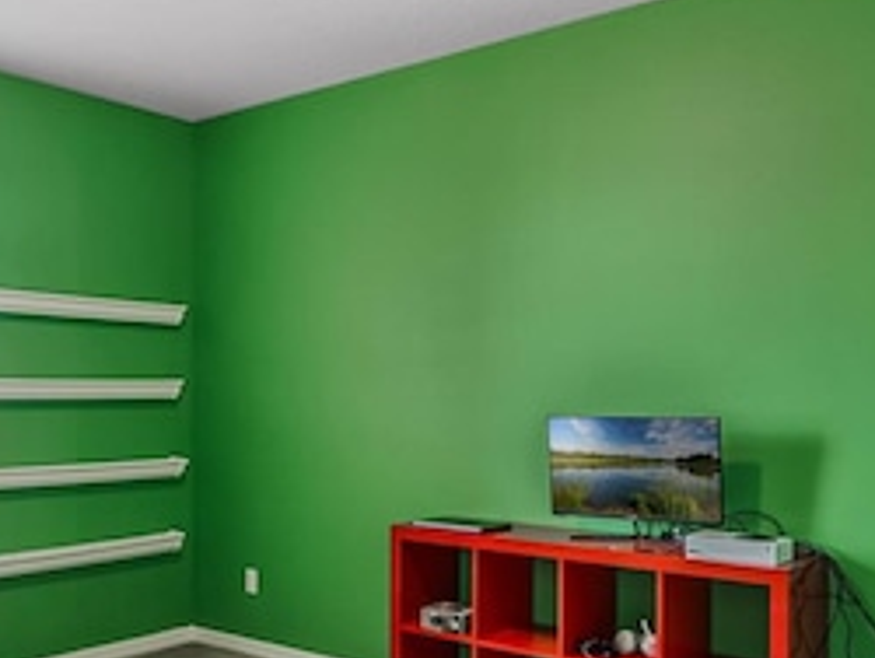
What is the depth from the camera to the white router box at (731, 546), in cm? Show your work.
Edge pixels: (681, 542), (795, 552)
True span across the view ≈ 33.2 cm
Span in pixels = √((795 - 681)² + (552 - 542)²) = 114 px
Focal length ≈ 1200 px
Depth = focal length × true span / span in pixels = 1200 × 33.2 / 114 = 349.5 cm
